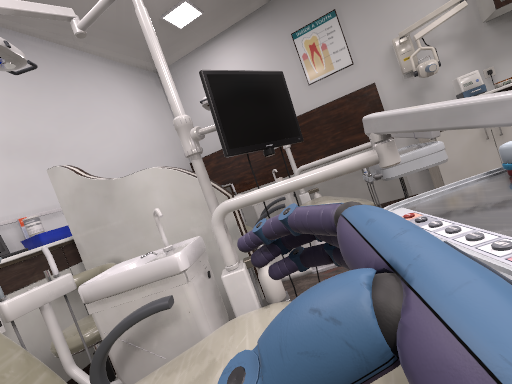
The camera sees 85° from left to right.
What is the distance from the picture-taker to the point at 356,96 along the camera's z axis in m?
3.116

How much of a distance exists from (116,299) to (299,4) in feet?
11.330

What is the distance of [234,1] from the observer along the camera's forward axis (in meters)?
3.067

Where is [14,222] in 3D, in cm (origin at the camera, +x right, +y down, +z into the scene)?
(-171.2, 21.6, 199.6)

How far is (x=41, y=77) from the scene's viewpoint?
8.198 ft

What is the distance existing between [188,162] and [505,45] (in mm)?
3705

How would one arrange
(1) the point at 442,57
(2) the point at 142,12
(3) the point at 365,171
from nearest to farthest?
(2) the point at 142,12, (3) the point at 365,171, (1) the point at 442,57

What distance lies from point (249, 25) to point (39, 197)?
9.494 ft

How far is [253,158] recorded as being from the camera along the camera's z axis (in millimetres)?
3695

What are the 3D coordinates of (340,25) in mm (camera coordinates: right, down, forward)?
(916, -1806, 3054)

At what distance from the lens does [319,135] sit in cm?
333.6

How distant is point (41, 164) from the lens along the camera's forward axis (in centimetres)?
227.9

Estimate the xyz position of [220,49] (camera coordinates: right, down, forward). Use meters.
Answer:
(-0.456, -1.829, 3.614)

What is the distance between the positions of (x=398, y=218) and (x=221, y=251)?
1097 mm

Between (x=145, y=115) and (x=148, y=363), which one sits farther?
(x=145, y=115)

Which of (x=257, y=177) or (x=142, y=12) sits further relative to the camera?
(x=257, y=177)

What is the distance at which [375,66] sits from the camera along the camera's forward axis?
9.886 feet

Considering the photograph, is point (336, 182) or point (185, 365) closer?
point (185, 365)

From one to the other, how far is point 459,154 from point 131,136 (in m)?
3.283

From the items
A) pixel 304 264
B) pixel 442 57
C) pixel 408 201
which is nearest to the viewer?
pixel 304 264

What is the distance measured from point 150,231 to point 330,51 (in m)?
2.768

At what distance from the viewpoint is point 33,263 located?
1607 millimetres

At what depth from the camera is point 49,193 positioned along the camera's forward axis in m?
2.267
